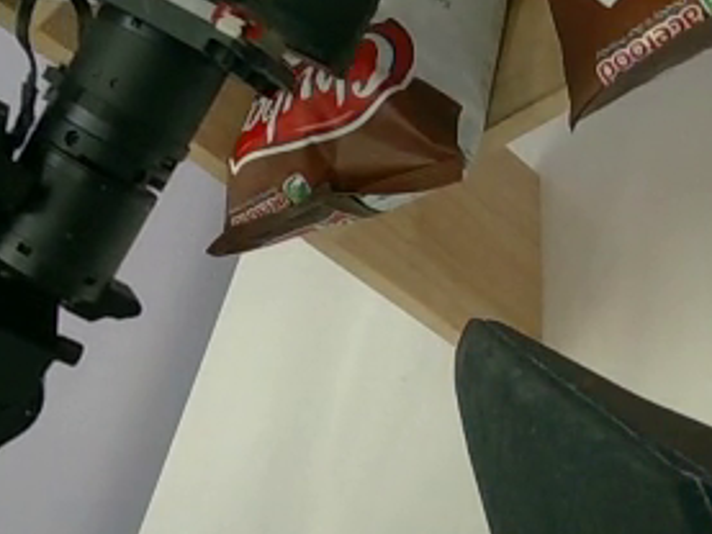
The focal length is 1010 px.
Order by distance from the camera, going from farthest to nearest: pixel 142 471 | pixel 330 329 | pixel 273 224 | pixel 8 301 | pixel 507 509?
pixel 142 471, pixel 330 329, pixel 273 224, pixel 8 301, pixel 507 509

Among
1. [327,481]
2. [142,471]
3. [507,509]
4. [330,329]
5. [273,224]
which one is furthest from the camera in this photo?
[142,471]

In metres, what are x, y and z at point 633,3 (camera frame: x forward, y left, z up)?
(0.419, -0.109, 0.105)

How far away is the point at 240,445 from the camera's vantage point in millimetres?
936

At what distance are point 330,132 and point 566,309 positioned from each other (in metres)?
0.293

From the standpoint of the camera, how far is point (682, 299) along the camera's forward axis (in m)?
0.671

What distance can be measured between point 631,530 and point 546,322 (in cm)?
65.3

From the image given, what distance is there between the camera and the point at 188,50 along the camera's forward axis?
1.161 feet

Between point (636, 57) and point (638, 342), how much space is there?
0.299 m

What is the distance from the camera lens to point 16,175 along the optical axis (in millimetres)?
355

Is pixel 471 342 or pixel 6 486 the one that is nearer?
pixel 471 342

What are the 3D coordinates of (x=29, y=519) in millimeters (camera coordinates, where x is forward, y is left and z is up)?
(962, 319, -249)

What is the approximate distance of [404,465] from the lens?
77.0cm

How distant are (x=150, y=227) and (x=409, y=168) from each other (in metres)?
0.684

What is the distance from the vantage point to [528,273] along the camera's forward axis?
2.503 ft

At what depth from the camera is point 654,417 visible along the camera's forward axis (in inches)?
4.29

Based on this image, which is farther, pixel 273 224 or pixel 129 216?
pixel 273 224

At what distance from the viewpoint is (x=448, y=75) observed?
506 millimetres

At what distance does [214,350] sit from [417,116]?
0.635 m

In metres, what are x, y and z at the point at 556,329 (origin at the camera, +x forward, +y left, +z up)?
(0.733, -0.135, -0.042)

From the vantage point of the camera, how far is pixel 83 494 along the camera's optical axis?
1006 mm

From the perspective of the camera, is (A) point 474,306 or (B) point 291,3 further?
(A) point 474,306

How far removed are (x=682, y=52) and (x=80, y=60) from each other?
23.6cm
